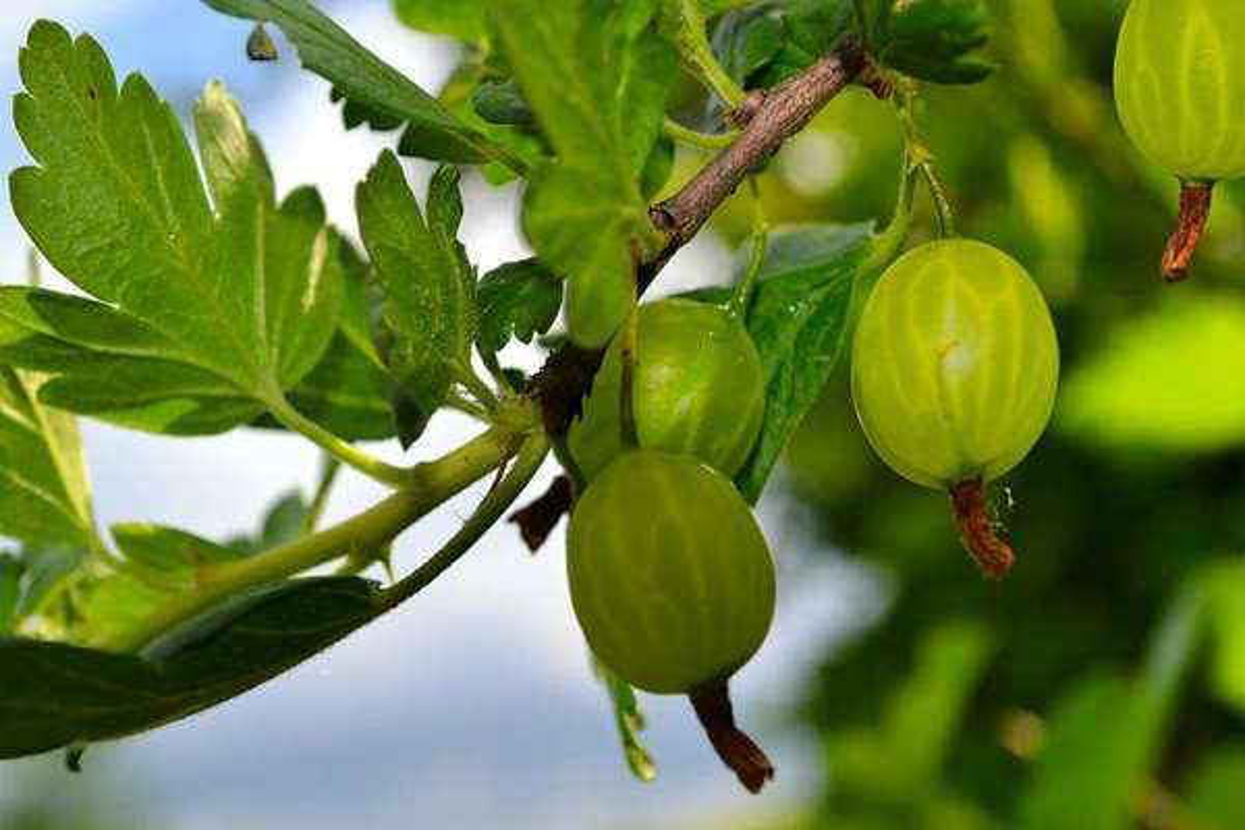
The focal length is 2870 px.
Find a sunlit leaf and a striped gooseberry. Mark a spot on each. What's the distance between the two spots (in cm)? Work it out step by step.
Sunlit leaf: at (420, 283), depth ~ 21.1 cm
Striped gooseberry: at (955, 376), depth ~ 21.1 cm
Difference across the image ~ 4.0 cm
Depth difference = 21.1 - 21.1 = 0.0 cm
Distance = sqrt(difference across the image**2 + depth difference**2) = sqrt(4.0**2 + 0.0**2) = 4.0 cm
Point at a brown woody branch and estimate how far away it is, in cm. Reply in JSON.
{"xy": [708, 198], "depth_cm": 20.7}
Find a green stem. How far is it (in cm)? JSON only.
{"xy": [330, 538], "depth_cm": 23.5}
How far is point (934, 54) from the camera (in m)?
0.201
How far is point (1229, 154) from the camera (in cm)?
20.7
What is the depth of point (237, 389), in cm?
24.0
